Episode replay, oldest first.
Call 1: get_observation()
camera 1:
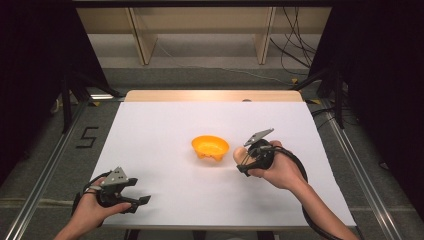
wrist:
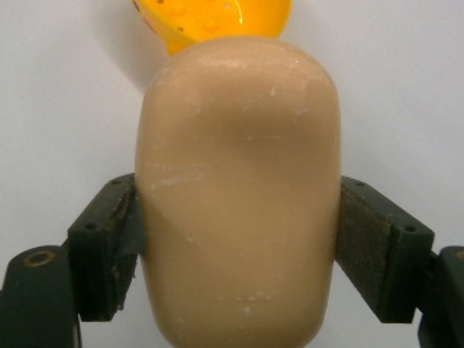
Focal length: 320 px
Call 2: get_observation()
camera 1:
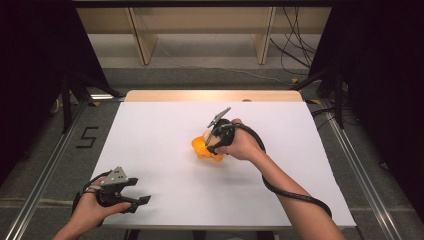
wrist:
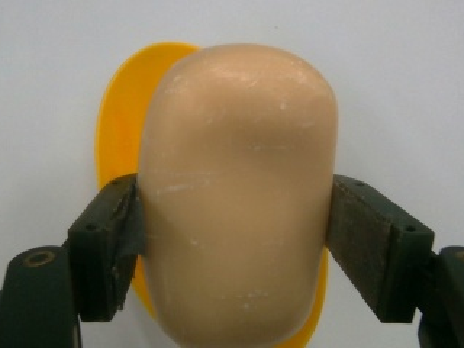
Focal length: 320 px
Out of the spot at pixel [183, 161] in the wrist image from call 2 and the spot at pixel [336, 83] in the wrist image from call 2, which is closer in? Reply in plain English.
The spot at pixel [183, 161] in the wrist image from call 2 is the nearer one.
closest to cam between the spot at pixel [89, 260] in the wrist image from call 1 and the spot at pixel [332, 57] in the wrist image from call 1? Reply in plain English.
The spot at pixel [89, 260] in the wrist image from call 1 is closer.
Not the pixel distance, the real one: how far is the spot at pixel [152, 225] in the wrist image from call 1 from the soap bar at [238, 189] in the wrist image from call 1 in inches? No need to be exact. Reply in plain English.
About 1 inch.
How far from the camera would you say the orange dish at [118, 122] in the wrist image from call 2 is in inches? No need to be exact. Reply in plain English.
I'd estimate 5 inches.
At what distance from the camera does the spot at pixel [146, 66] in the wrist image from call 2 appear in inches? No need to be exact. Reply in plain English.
It's about 5 inches away.
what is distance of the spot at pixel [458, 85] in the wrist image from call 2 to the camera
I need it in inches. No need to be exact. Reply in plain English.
The spot at pixel [458, 85] in the wrist image from call 2 sits about 8 inches away.
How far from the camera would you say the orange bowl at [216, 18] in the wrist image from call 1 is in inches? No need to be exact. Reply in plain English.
It's 5 inches away.
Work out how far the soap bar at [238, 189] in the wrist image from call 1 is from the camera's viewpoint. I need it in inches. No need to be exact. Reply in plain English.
Its depth is about 3 inches.
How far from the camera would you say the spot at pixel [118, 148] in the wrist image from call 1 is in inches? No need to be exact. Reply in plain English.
7 inches or so.
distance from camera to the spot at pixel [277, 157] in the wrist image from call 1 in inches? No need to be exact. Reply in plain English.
It's roughly 3 inches from the lens.
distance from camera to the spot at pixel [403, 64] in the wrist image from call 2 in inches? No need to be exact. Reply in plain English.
Roughly 8 inches.
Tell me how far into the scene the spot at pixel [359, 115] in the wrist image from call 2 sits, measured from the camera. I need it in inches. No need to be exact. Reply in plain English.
Its depth is about 8 inches.
